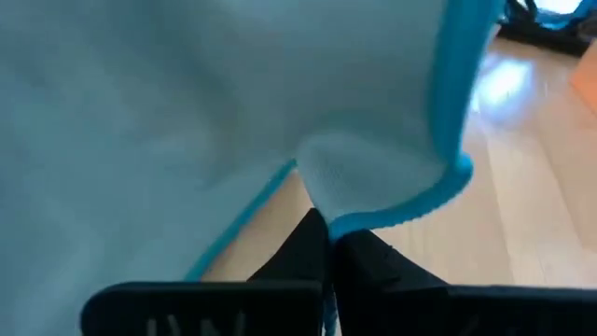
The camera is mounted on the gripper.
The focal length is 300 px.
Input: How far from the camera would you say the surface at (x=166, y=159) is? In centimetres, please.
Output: 16.6 cm.
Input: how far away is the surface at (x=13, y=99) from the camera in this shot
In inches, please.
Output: 6.0 in.
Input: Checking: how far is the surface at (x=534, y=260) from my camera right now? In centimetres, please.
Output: 15.9 cm.
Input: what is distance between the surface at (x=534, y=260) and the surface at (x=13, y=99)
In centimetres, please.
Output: 28.4 cm.
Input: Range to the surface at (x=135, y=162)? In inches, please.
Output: 6.4 in.
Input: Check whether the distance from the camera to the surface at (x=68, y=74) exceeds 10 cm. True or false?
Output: True.
